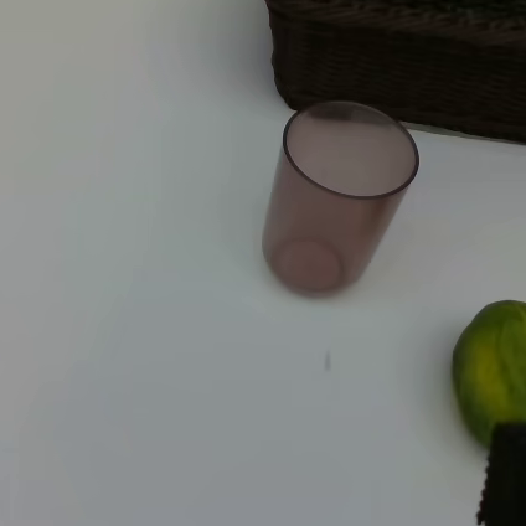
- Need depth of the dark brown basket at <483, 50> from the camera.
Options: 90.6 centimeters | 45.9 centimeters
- 45.9 centimeters
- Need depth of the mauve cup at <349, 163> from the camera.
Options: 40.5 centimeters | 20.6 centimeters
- 40.5 centimeters
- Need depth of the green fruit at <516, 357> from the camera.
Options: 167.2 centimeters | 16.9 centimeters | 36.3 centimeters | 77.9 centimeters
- 36.3 centimeters
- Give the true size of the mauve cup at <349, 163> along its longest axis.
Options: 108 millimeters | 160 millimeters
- 108 millimeters
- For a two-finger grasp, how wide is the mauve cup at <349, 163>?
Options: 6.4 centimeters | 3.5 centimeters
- 6.4 centimeters
